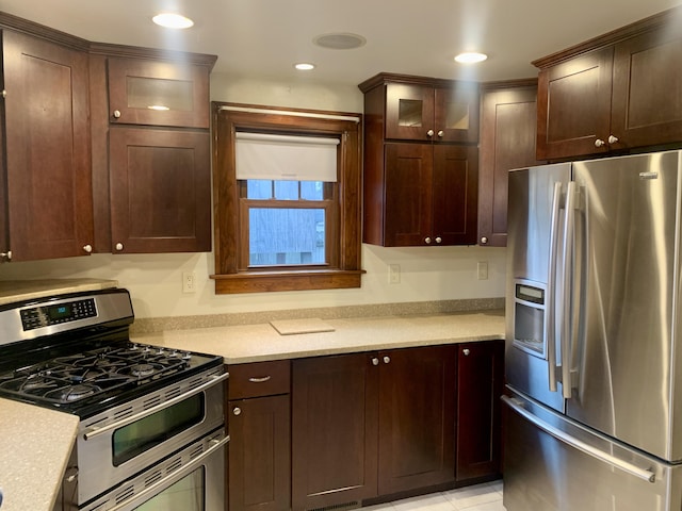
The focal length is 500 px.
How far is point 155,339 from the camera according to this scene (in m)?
2.51

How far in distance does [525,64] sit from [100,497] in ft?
8.65

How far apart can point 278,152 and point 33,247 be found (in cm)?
134

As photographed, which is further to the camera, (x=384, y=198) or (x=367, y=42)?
(x=384, y=198)

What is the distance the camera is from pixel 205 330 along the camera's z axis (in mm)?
2705

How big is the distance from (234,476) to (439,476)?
1091mm

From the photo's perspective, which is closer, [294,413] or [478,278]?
[294,413]

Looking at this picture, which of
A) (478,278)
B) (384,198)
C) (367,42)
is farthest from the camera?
(478,278)

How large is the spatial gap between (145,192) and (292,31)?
1.00 m

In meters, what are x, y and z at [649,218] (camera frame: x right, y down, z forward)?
(1.04, -0.12, 1.68)

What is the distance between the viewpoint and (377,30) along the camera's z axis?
2.06 metres

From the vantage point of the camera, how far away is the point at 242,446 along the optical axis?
2266 millimetres

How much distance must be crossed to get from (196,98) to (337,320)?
1.44m

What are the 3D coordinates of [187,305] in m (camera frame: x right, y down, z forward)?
(-0.85, 0.27, 2.74)

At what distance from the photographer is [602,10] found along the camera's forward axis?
184 centimetres

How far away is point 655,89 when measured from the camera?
1.90m

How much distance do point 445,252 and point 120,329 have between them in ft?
6.49

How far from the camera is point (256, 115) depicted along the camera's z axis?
276 cm

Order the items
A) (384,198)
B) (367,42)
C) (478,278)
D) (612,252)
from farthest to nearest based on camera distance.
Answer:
(478,278)
(384,198)
(367,42)
(612,252)

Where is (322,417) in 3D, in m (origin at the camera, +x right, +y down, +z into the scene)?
(-0.09, 0.79, 2.41)

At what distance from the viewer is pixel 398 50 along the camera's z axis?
2.32m

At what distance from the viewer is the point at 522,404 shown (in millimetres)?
2328

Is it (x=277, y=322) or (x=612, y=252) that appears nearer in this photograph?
(x=612, y=252)
